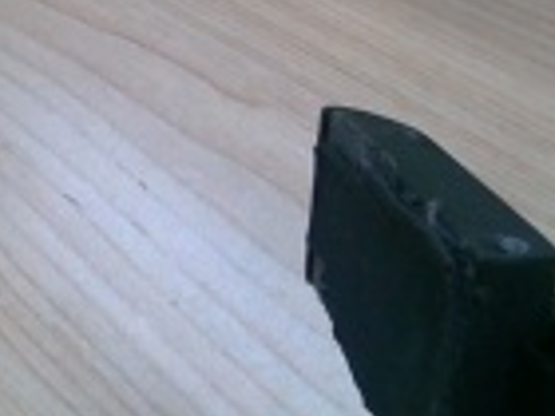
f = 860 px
[request] does the camera sit more than 50 centimeters from the surface at (509, 97)
Return JSON.
[reply] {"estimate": false}
[request] Determine whether the surface at (287, 378) is positioned at a distance of less than 8 centimeters from the camera. Return JSON.
[reply] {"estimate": false}
[request] Distance of the surface at (410, 77) relative to the surface at (287, 326) (centimeters)? Return JSON.
[reply] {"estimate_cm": 7.0}
[request] Going by depth from the camera, is the surface at (410, 77) the nearer one relative to the surface at (287, 326)? Return JSON.
[reply] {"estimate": false}
[request] How far off is the surface at (208, 311) from the surface at (509, 97) (centimeters)? Return JSON.
[reply] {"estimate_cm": 8.5}
[request] Depth to the surface at (208, 311), please. In centimeters, please. Return JSON.
[reply] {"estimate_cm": 19.0}
[request] the surface at (366, 362) further from lens than the surface at (493, 116)
Return JSON.
[reply] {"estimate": false}
[request] Estimate the real-world distance between the surface at (366, 362) and the surface at (287, 378). In centimeters, please. Return JSON.
[reply] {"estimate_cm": 8.8}
